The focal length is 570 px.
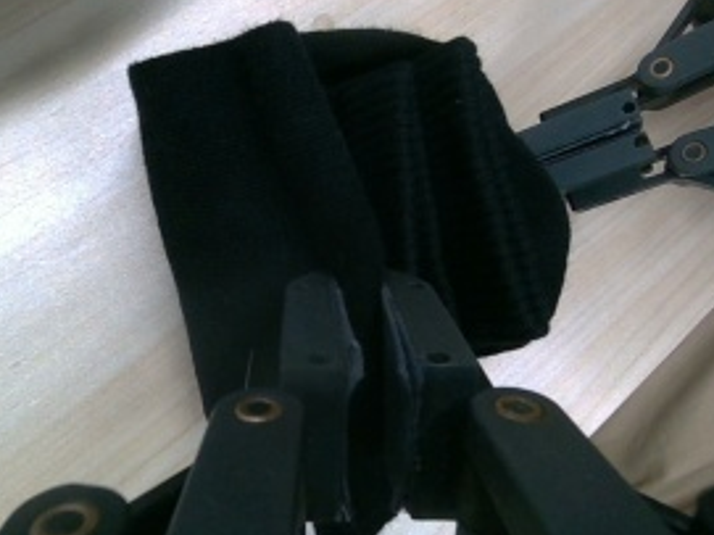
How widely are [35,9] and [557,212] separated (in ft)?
0.438

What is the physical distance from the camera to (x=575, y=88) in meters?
0.197

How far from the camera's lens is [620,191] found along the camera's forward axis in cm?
15.7

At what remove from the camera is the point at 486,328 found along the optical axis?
0.124 meters

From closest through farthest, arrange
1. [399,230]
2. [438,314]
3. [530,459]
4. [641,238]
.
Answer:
1. [530,459]
2. [438,314]
3. [399,230]
4. [641,238]

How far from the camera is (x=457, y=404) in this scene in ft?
0.251

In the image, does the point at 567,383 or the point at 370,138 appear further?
the point at 567,383

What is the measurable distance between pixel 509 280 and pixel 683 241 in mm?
126

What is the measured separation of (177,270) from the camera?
13.1 cm

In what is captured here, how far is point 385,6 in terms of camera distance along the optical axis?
0.566ft

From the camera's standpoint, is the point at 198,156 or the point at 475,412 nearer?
the point at 475,412

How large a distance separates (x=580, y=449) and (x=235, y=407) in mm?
40

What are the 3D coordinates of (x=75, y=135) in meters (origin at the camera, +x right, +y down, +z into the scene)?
(-0.071, -0.033, 0.138)

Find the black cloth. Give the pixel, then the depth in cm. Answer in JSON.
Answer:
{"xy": [359, 204], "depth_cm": 10.3}

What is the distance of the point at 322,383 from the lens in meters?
0.076

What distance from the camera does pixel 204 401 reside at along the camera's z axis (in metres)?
0.132

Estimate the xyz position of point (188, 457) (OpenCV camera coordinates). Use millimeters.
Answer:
(-44, 50, 144)

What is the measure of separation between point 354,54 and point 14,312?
3.96 inches
